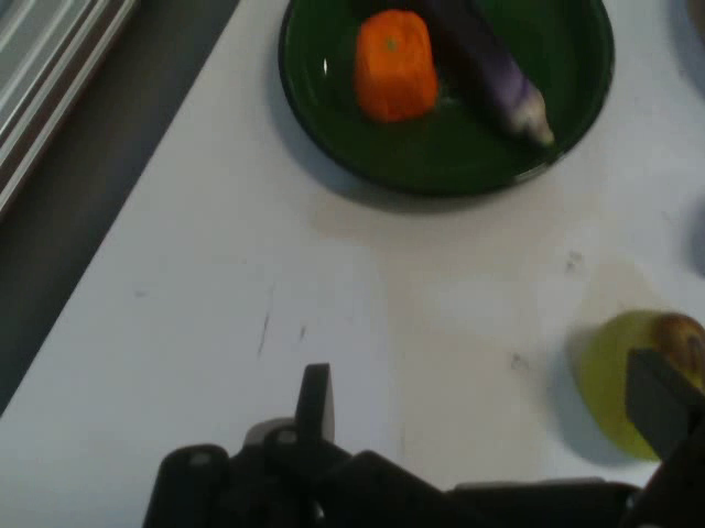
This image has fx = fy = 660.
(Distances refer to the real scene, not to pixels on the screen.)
The estimated distance from pixel (249, 182) to pixel (234, 232) is 38 mm.
The distance between the lens and pixel (453, 74) is 462 mm.
The distance from the camera to pixel (472, 131) is 453 mm.
The distance between the lens and pixel (73, 398) is 405 mm.
From where the picture was taken, pixel (249, 182) is about 450 mm away.
The camera sees pixel (345, 340) at a depth of 409 mm.
Measured from the camera, pixel (150, 177) is 454 mm away.
The photo places pixel (234, 232) at a depth of 438 mm.
